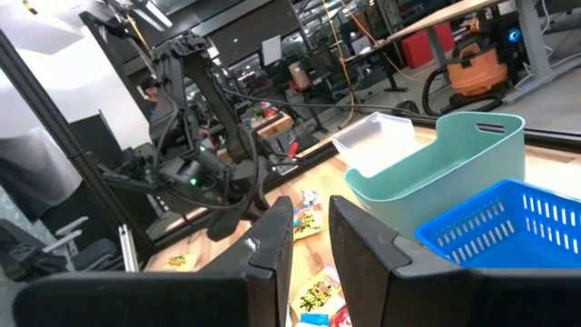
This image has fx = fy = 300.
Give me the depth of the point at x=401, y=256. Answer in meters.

~0.063 m.

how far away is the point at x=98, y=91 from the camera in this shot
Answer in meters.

~2.753 m.

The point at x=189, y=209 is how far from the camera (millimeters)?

~446 mm.

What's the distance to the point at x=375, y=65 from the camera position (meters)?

~4.699 m.

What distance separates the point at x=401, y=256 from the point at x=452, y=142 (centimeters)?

~44.5 cm.

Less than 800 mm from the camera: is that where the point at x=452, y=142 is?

Yep.

